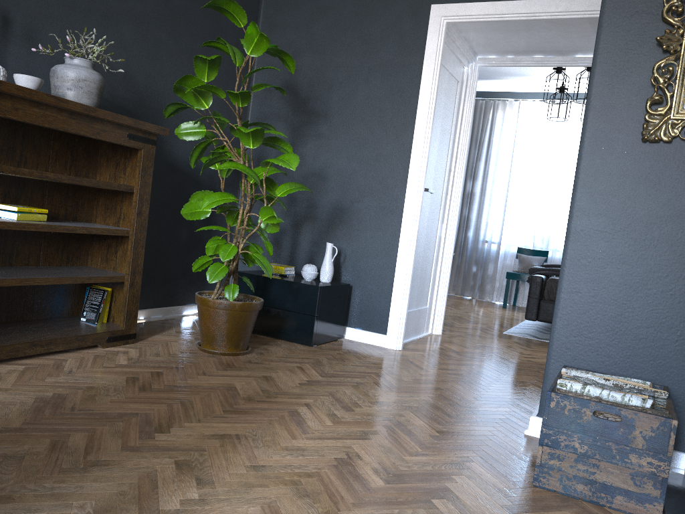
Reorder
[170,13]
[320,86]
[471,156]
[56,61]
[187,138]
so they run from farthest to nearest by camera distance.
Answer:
[471,156], [320,86], [170,13], [187,138], [56,61]

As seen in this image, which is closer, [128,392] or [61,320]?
[128,392]

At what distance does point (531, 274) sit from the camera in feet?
18.5

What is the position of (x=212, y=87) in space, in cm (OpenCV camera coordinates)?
(-68, -94, 312)

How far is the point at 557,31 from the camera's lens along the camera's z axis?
3.92 meters

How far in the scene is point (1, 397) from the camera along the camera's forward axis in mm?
2157

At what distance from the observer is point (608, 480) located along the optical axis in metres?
1.87

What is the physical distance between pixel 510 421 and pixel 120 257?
217cm

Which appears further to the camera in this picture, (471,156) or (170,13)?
(471,156)

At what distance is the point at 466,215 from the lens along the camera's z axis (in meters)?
8.43

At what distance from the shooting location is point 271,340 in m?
3.75

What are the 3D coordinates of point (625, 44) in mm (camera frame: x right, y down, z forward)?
(1134, -888, 2374)

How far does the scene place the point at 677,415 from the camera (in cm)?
230

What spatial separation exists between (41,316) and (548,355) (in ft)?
8.30

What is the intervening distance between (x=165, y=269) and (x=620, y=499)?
9.93ft

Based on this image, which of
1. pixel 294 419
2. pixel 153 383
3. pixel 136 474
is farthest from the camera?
pixel 153 383

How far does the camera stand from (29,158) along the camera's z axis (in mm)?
2925

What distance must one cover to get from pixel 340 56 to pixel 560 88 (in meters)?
3.17

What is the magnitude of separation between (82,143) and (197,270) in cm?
91

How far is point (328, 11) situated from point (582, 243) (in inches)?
107

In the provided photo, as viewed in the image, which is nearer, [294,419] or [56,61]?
[294,419]

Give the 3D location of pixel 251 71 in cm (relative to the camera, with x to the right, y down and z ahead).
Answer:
(-49, -104, 318)

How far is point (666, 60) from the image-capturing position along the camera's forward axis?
2.28 metres
